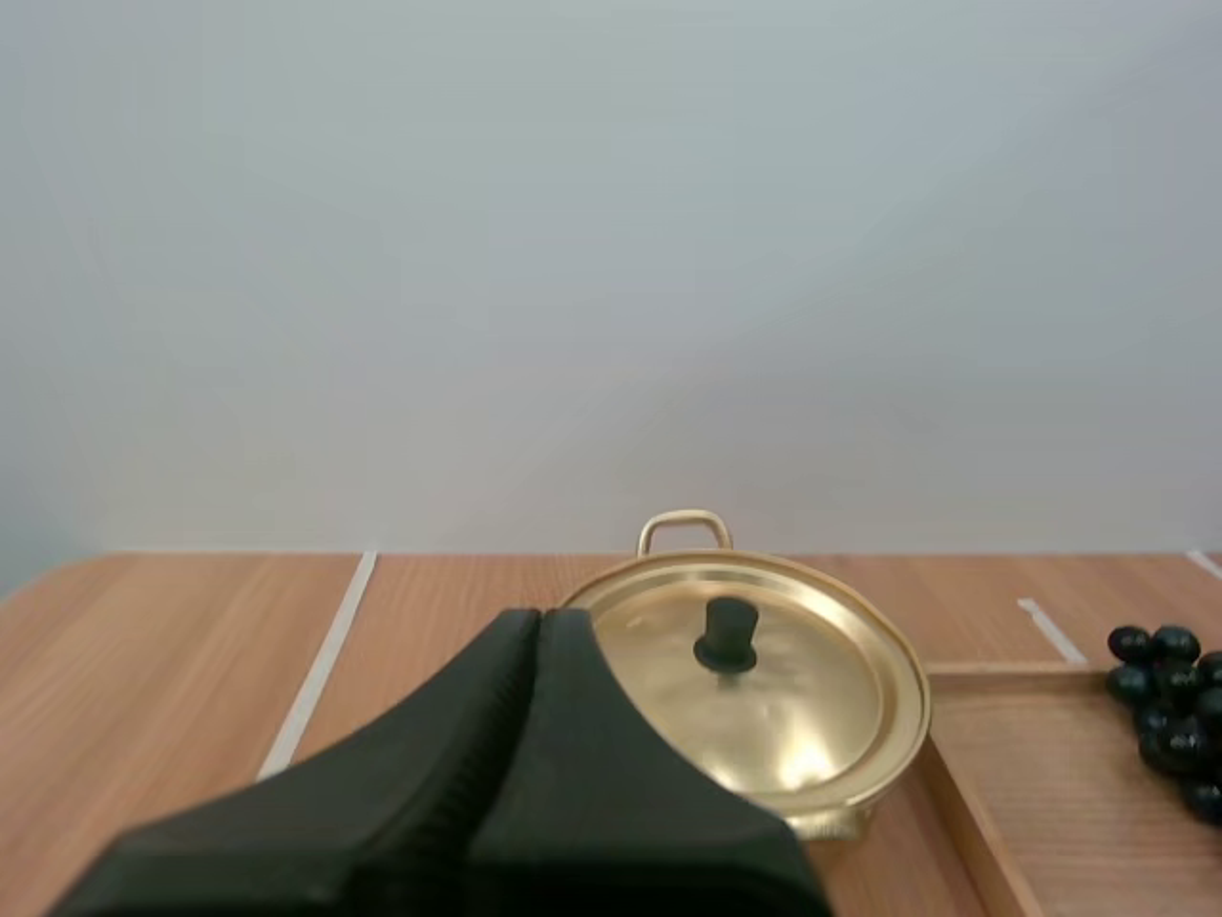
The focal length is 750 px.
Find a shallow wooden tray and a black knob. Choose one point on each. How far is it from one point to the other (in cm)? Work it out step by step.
Shallow wooden tray: pixel (1062, 830), depth ≈ 32.3 cm
Black knob: pixel (722, 650), depth ≈ 30.9 cm
Offset across the image ≈ 17.4 cm
Depth offset = 32.3 - 30.9 = 1.4 cm
Total distance = √(offset across the image² + depth offset²) = √(17.4² + 1.4²) = 17.5 cm
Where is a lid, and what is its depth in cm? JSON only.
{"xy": [760, 667], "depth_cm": 31.3}
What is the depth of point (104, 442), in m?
0.48
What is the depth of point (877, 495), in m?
0.52
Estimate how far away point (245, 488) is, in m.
0.50
